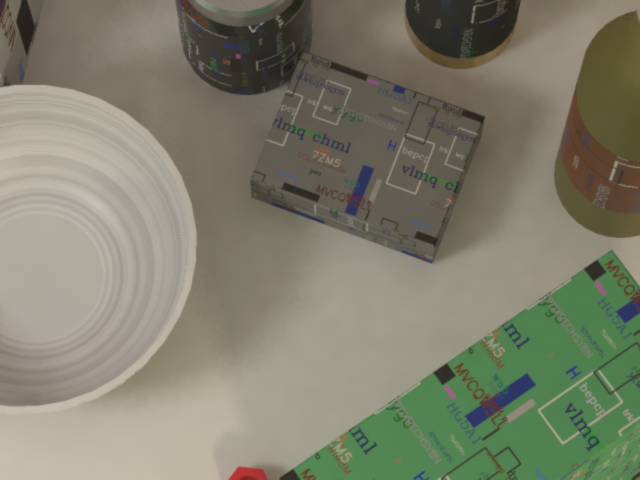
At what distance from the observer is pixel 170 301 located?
1.218 m

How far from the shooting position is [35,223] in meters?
1.258

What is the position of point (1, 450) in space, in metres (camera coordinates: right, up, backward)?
(-0.143, -0.095, -1.233)

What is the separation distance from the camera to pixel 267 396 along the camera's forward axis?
1.240 meters

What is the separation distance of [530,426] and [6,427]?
0.998 feet

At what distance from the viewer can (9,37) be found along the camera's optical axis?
1224mm

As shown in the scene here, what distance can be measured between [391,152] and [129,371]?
0.159 metres

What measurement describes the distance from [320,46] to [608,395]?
0.315m

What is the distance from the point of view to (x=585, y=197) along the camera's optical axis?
1223 millimetres

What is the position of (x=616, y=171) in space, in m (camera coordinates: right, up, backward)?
(0.126, 0.029, -1.168)

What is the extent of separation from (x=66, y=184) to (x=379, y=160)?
0.475 feet

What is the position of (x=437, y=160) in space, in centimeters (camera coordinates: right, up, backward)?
(5.3, 3.6, -123.9)

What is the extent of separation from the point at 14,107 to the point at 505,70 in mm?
230

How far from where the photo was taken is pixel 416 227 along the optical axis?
4.038 ft

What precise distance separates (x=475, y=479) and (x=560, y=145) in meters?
0.259

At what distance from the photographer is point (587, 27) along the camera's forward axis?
128.8 cm

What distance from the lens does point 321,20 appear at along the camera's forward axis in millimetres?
1289

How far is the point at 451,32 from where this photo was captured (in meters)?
1.237
